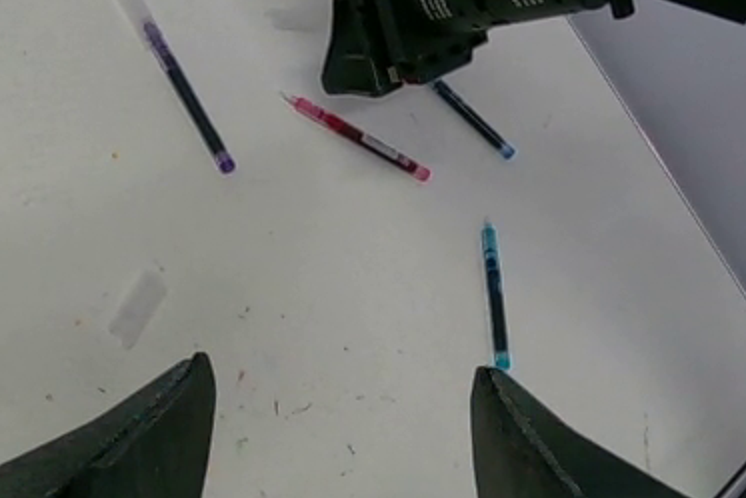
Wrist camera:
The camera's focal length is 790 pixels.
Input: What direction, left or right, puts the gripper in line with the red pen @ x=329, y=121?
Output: left
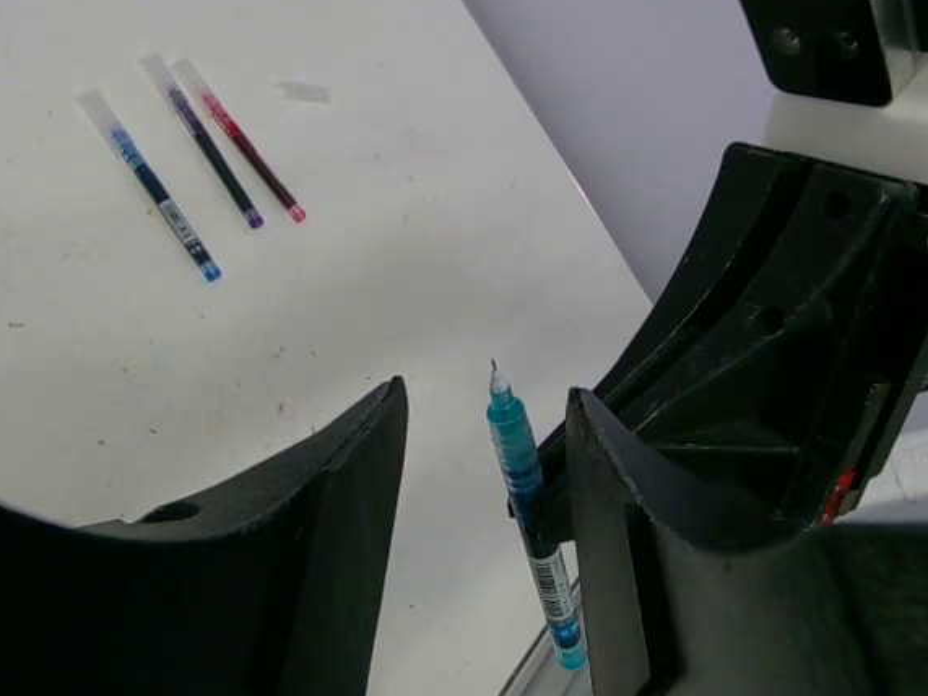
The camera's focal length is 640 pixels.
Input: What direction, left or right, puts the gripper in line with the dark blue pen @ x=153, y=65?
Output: left
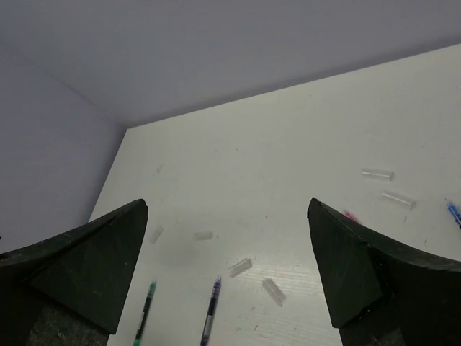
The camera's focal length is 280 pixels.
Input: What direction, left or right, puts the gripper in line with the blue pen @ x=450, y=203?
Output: right
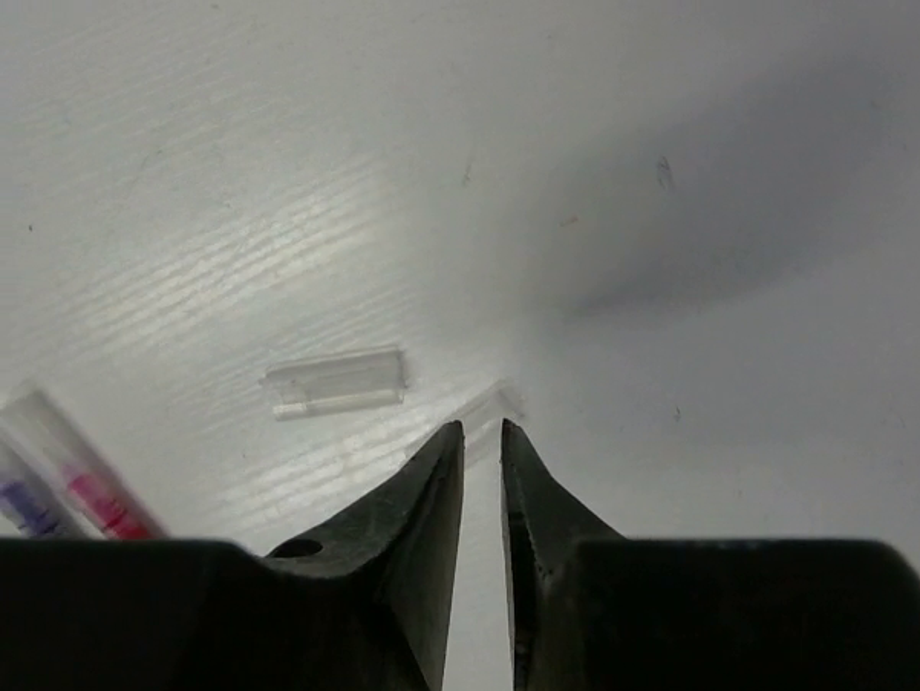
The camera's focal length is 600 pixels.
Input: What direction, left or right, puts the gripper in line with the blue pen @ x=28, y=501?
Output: left
